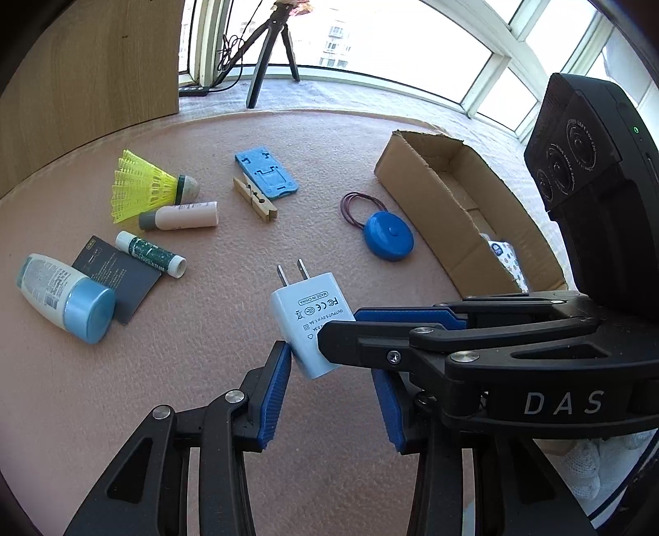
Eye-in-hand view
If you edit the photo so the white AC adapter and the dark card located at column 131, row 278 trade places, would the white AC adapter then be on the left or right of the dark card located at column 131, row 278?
left
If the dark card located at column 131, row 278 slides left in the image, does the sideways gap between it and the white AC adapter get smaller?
no
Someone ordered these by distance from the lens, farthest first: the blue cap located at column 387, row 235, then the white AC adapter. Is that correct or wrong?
correct
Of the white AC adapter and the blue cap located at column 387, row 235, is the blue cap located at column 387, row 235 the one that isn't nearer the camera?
yes
